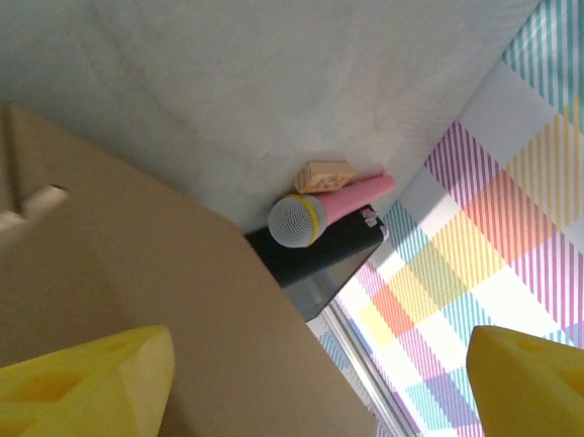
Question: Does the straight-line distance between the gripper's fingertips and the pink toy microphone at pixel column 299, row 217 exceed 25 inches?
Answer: no

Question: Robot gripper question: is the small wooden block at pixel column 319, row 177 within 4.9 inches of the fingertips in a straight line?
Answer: no

